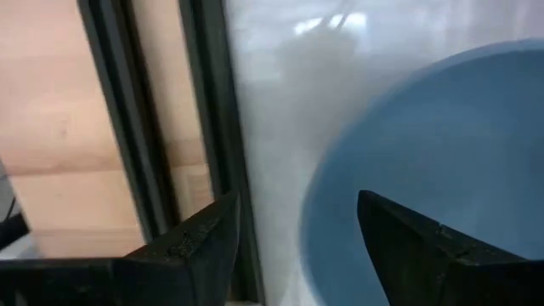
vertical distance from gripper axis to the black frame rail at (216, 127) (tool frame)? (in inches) Up 0.5 inches.
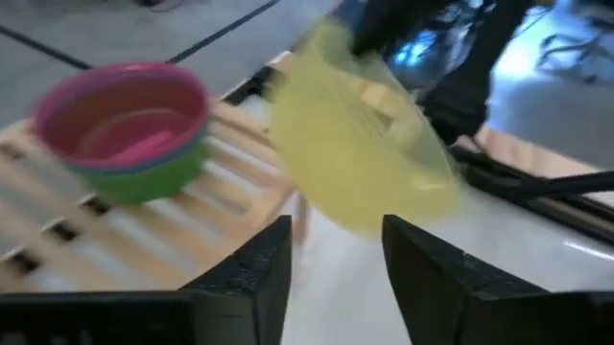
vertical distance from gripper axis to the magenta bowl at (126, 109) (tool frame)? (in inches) Up 0.7 inches.
